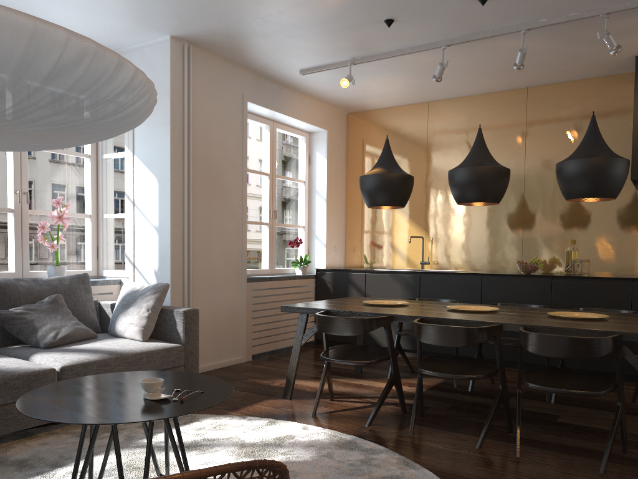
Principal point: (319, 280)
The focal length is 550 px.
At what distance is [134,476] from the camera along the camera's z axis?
2.58m

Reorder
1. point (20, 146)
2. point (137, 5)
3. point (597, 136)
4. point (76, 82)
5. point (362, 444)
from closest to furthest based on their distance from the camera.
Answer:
point (76, 82) < point (20, 146) < point (362, 444) < point (597, 136) < point (137, 5)

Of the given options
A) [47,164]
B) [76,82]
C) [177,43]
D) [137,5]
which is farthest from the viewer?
[47,164]

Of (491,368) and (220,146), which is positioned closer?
(491,368)

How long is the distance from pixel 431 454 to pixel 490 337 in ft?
2.36

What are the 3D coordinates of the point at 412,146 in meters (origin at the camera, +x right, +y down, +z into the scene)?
(1.08, -1.55, 6.36)

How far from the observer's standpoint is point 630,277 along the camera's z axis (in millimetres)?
4599

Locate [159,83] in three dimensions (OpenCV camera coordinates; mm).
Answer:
(-1309, -1618, 4512)

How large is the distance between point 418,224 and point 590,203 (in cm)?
180

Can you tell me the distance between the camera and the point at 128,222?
4772 mm

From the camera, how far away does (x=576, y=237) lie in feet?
17.9

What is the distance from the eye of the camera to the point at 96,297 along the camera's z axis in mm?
4668

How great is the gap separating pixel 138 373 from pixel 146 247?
2222mm

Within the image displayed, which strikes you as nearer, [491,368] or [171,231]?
[491,368]

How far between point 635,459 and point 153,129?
4.10 meters

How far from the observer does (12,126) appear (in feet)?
5.72

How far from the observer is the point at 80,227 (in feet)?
163

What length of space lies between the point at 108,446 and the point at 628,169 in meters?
3.21

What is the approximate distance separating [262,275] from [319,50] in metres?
2.29

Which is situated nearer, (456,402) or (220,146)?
(456,402)

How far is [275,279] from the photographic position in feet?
18.7

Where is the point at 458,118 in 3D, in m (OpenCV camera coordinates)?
(1.53, -1.78, 6.06)

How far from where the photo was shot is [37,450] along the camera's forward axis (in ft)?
9.46
